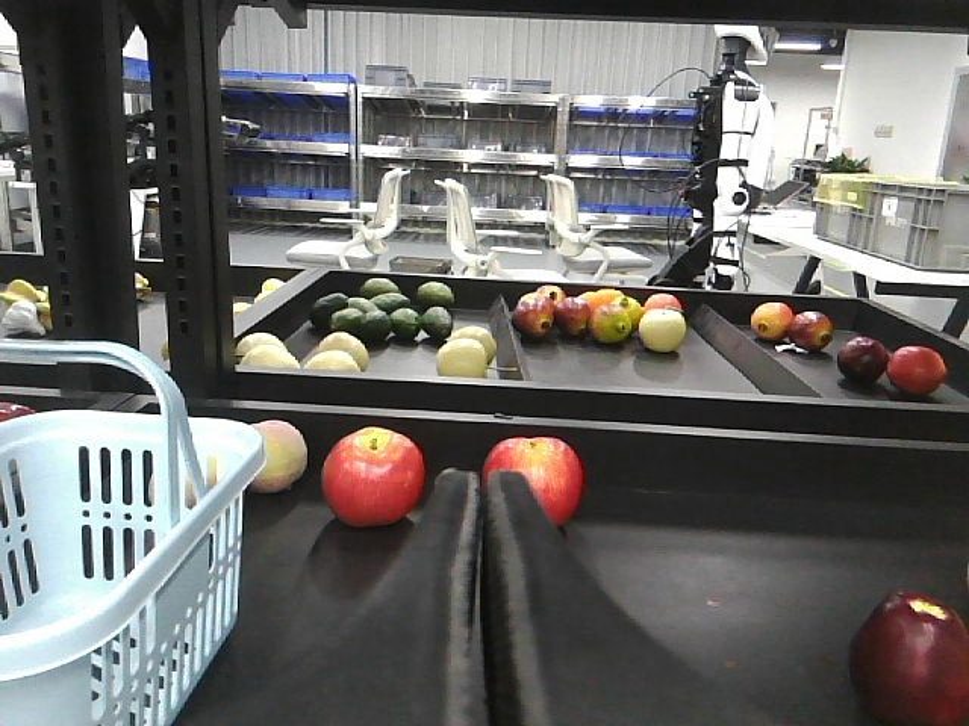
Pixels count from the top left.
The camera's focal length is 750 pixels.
(1) Check the distance from my fingertips to the handle at pixel (35, 348). (Unit: cm) A rough figure will do.
Solution: 37
